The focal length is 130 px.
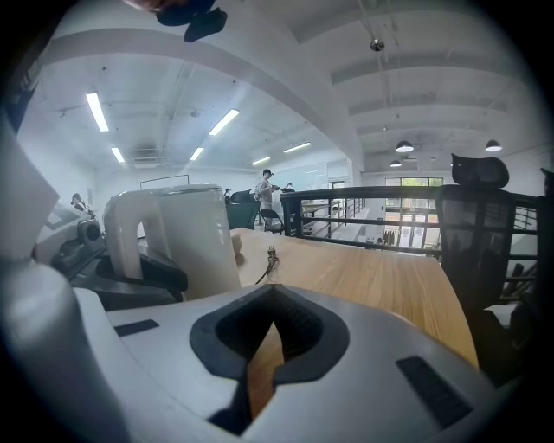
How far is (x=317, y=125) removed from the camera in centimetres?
186.1

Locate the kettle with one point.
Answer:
(186, 239)

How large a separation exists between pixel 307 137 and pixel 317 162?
3.513 ft

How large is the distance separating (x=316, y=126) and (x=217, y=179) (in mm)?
5099

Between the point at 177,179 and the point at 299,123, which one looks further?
the point at 299,123

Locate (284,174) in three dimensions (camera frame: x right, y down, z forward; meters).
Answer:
(0.308, -1.953, 5.612)

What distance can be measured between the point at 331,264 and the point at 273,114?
4.413m

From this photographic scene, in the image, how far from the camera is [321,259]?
454 millimetres

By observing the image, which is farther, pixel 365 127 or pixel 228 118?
pixel 365 127

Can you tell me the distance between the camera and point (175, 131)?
297.8 cm

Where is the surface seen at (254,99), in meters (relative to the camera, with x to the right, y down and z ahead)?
(-0.563, -2.994, 2.627)

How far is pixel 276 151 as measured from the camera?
5.576 m

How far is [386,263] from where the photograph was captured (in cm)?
34.7

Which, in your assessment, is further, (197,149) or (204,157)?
(204,157)

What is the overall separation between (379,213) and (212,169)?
8402 mm

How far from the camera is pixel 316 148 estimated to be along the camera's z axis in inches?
187.07

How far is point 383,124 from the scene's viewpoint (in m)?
3.124

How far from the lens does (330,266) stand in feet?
1.294
